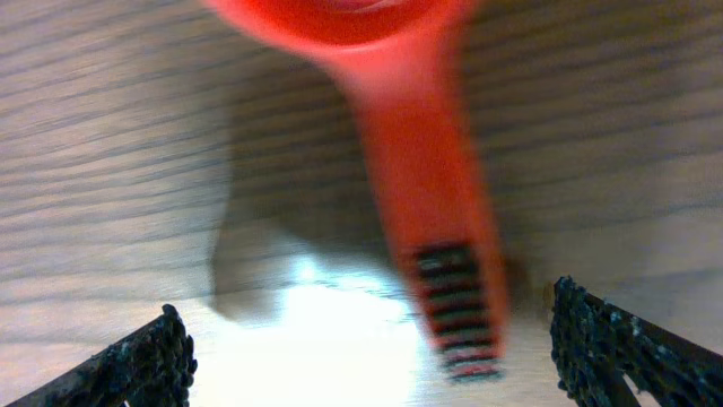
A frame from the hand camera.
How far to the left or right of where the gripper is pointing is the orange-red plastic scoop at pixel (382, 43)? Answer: 0.6 centimetres to the right
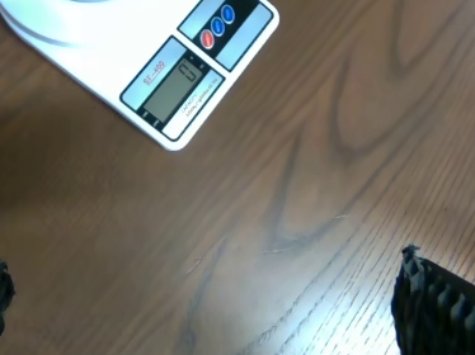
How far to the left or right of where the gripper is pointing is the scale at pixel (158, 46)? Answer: 3.7 centimetres to the left
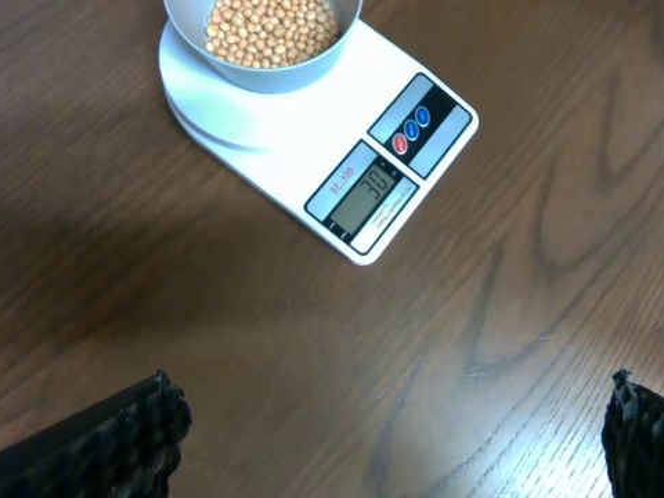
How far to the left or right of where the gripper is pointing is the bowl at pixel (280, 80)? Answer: 7.3 centimetres to the left
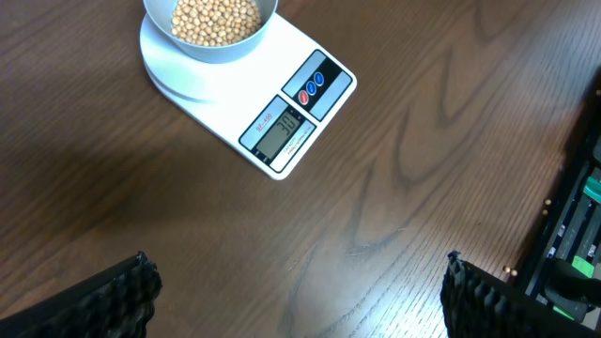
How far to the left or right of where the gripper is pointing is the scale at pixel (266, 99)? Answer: 3.8 centimetres to the left
